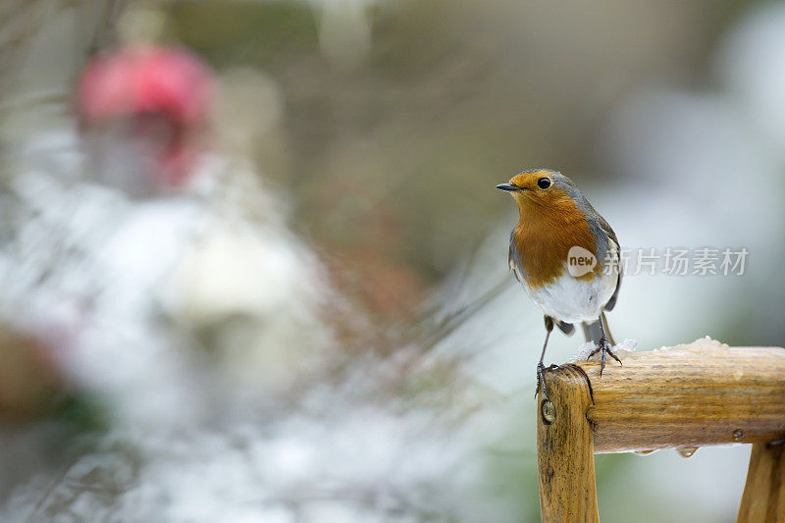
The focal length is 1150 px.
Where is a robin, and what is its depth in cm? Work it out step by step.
Location: (563, 257)
Opposite edges: (538, 169), (601, 375)
Size in pixels = √((601 − 538)² + (375 − 169)²) = 215 px
Real size ≈ 11.5 cm
Depth = focal length × real size / size in pixels = 1150 × 11.5 / 215 = 61.5 cm
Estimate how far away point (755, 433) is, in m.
0.702
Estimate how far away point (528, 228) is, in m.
0.620
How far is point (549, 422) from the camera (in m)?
0.631
